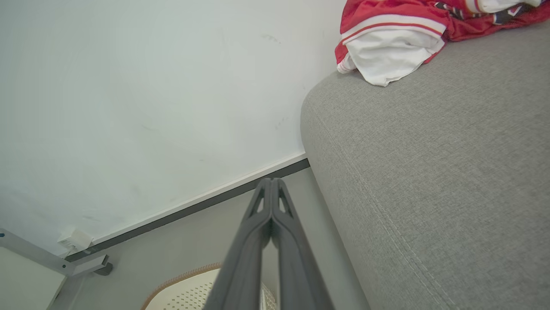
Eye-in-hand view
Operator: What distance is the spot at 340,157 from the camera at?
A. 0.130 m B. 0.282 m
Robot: B
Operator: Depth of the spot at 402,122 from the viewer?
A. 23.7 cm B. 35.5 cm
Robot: A
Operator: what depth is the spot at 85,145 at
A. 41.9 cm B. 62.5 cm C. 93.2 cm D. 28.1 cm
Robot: B
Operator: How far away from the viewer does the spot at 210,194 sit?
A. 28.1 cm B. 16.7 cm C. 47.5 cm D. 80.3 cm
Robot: D
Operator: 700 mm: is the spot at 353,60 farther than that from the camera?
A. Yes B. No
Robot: B
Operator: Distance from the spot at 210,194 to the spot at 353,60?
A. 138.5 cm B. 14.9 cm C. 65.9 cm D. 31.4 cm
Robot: C
